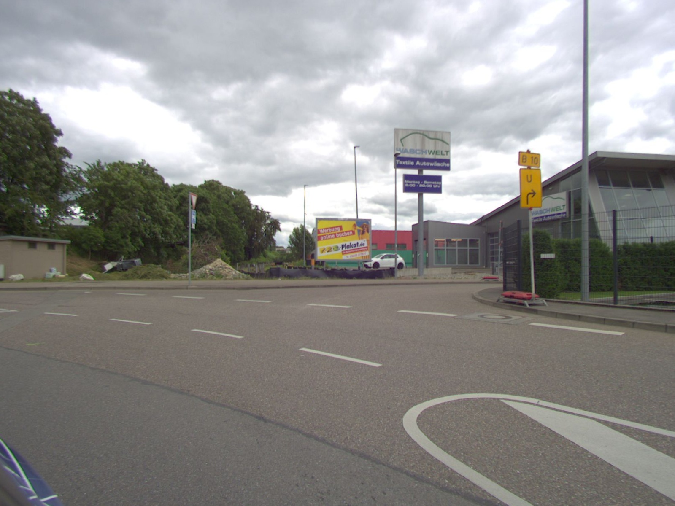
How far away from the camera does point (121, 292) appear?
17854 mm

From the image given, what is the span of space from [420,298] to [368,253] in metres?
16.1

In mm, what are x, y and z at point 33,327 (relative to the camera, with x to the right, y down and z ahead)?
(-6485, 1555, 9183)

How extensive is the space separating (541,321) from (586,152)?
4.86m

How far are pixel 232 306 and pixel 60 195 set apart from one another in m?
44.6

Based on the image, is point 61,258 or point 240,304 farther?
point 61,258

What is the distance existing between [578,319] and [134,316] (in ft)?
32.8

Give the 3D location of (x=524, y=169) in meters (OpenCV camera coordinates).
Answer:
(4.32, -1.88, 9.59)

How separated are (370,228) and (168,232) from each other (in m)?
41.3

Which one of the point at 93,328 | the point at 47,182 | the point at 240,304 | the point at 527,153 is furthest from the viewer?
the point at 47,182

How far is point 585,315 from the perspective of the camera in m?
8.07

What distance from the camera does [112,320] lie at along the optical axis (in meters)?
9.83

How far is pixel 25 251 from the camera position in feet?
103

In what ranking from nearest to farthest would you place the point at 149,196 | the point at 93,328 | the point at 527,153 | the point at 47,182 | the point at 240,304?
the point at 93,328 → the point at 527,153 → the point at 240,304 → the point at 47,182 → the point at 149,196

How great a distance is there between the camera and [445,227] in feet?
162

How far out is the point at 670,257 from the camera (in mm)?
15404

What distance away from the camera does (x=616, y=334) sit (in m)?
6.62

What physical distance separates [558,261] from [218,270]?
21761 millimetres

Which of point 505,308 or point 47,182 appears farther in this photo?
point 47,182

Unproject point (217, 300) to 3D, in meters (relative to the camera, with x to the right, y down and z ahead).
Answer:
(-3.94, 1.52, 13.91)

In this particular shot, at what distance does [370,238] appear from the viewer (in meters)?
28.6

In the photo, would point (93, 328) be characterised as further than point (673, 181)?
No

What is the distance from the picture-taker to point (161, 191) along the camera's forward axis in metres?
67.4
